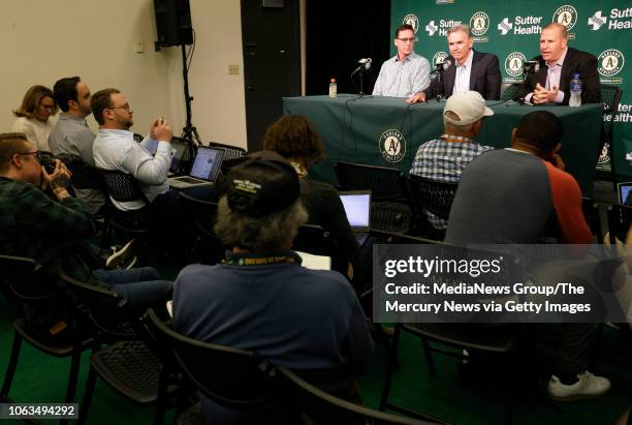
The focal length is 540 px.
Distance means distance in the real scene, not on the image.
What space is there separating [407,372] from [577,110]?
213 centimetres

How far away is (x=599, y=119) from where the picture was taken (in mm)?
3848

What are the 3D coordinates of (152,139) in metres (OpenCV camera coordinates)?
(-1.16, -0.52, 3.80)

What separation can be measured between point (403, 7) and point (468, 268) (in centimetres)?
574

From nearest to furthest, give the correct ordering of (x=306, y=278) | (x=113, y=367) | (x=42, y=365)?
(x=306, y=278) < (x=113, y=367) < (x=42, y=365)

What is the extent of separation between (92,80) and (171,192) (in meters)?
3.16

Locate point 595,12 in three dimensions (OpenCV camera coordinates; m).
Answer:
(2.87, -2.05, 5.50)

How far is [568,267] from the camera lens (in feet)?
7.25

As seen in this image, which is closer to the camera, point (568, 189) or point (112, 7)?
point (568, 189)

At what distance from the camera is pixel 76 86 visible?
3.96 m

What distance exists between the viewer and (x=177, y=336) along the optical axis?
130 cm

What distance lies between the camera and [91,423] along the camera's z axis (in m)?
2.26

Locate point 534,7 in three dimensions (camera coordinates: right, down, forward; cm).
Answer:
(239, -224, 586)

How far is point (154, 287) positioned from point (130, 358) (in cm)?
43

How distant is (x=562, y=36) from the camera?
4.48 metres

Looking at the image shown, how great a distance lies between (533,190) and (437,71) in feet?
10.2

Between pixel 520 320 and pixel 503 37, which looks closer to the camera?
pixel 520 320

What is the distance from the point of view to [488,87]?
16.0ft

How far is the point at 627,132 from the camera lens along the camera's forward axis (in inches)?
215

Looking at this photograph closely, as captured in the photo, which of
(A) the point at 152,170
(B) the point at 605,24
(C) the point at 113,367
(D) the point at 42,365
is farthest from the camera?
(B) the point at 605,24

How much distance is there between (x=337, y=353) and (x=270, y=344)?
0.17 meters

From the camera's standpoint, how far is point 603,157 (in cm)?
566

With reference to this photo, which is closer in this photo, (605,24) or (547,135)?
(547,135)
